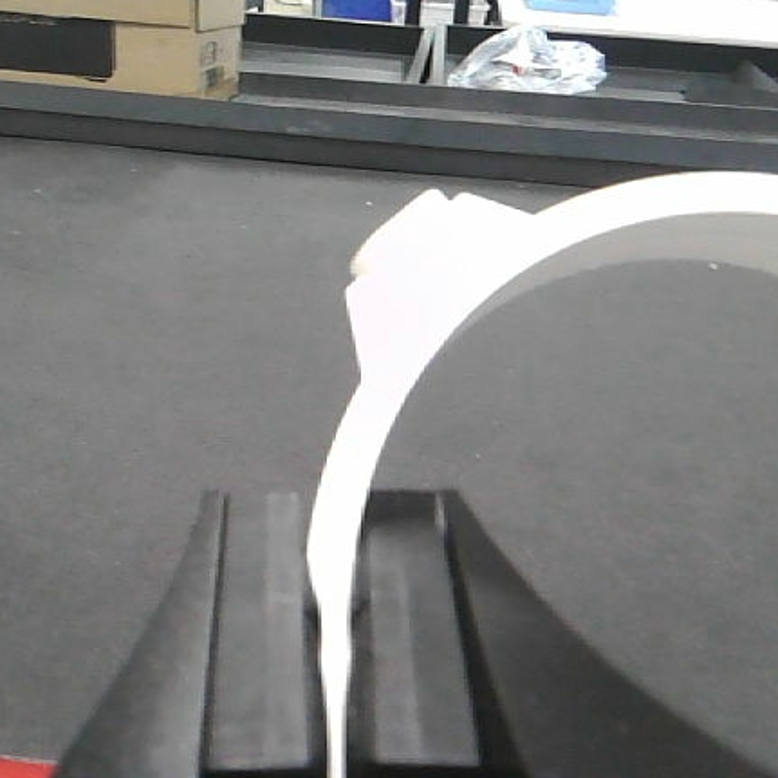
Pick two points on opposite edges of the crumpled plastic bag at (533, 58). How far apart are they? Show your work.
Physical size ~ 27.5 cm
Endpoints: (468, 54), (604, 64)
Apparent size = sqrt((604 - 468)**2 + (64 - 54)**2) = 136 px
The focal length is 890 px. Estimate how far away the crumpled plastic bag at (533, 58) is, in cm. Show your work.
Depth = focal length * physical size / apparent size = 890 * 27.5 / 136 = 180.0 cm
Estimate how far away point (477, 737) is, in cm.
8.2
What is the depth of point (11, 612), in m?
0.527
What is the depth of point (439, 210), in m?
0.194
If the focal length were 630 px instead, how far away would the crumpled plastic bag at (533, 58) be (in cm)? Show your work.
Depth = focal length * physical size / apparent size = 630 * 27.5 / 136 = 127.4 cm
